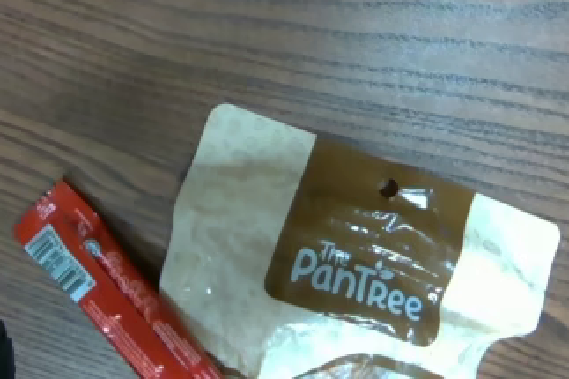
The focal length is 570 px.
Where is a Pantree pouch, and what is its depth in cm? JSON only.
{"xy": [351, 272], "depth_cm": 22.0}
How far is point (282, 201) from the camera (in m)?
0.223
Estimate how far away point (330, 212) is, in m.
0.222
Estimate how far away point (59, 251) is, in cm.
23.1
